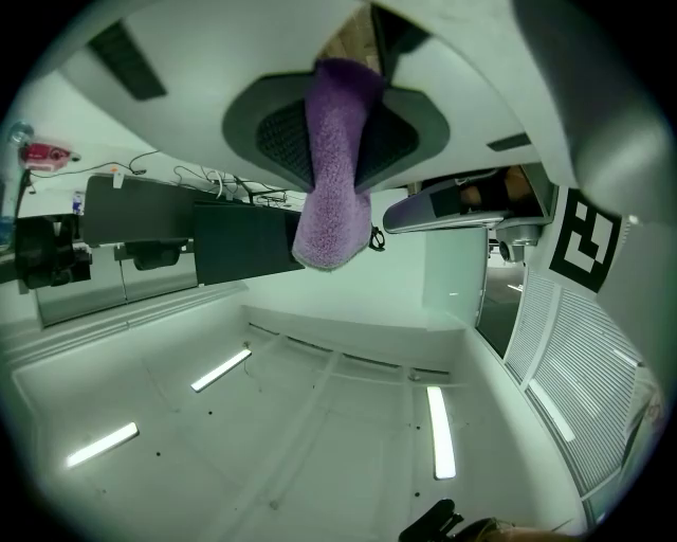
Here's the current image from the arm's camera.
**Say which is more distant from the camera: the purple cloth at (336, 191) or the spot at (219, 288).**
Probably the spot at (219, 288).

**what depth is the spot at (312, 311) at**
The camera is 11.0 feet from the spot at (312, 311).

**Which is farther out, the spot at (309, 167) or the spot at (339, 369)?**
My answer is the spot at (339, 369).

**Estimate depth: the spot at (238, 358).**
About 7.5 feet from the camera.

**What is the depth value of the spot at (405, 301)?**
Roughly 8.6 feet.

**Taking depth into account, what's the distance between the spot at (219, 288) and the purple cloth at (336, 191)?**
roughly 14.0 feet

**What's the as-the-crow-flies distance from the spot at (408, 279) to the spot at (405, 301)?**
About 1.3 feet.

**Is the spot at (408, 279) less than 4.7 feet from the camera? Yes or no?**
No.

